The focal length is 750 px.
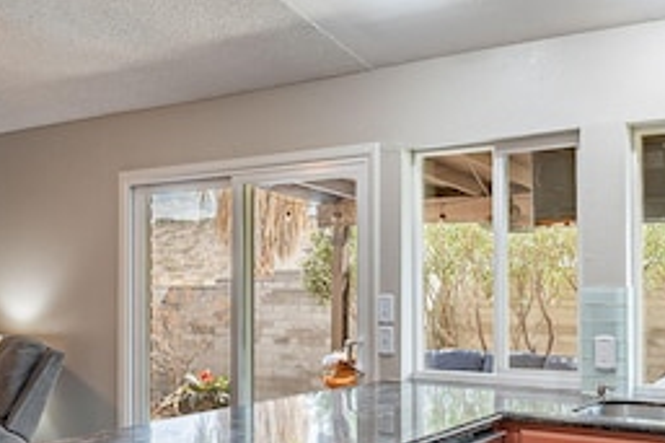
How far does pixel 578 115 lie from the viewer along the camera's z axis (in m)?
3.16

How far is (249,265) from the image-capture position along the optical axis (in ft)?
13.8

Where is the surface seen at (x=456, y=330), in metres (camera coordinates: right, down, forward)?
(0.60, 0.53, 3.54)

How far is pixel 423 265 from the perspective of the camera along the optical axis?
3.66 metres

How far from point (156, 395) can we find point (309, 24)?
2.43 m

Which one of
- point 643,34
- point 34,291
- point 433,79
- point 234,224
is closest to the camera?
point 643,34

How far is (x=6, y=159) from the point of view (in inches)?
212

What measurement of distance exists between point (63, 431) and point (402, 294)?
2586mm

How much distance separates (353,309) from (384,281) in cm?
30

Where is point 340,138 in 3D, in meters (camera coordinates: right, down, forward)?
(0.05, -0.40, 3.83)

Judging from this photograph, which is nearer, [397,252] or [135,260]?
[397,252]

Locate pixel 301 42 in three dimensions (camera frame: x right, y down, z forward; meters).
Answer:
(-0.13, -0.81, 3.56)

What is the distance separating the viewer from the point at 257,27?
3465mm

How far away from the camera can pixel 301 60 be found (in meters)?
3.75

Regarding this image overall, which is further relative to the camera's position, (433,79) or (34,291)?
(34,291)

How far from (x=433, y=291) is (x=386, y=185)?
0.56 meters

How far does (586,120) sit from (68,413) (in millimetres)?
3594

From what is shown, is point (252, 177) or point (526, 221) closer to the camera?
point (526, 221)

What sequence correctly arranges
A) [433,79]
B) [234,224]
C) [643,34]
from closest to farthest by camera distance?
[643,34]
[433,79]
[234,224]

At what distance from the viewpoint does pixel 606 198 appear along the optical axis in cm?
306

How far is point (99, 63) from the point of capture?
4074 mm

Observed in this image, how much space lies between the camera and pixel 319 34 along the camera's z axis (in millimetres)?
3453

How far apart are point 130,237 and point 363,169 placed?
1.66 metres
